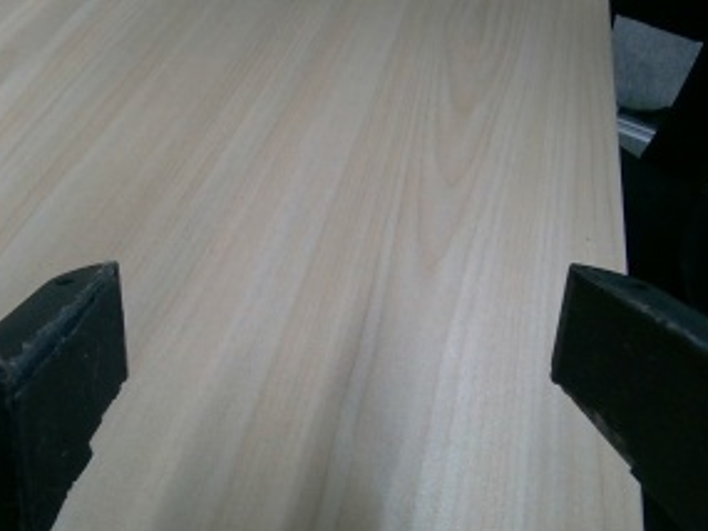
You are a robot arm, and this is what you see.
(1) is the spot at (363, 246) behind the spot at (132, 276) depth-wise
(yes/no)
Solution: Yes.
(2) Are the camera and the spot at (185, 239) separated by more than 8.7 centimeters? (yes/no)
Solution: Yes.
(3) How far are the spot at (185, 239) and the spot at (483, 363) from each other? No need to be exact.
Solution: 10 centimeters.
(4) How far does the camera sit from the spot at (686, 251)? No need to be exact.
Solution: 30 centimeters.
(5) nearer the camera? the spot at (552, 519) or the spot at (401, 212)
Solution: The spot at (552, 519).
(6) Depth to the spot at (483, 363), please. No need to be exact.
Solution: 17 centimeters.
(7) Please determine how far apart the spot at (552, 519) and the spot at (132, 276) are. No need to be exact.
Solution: 13 centimeters.
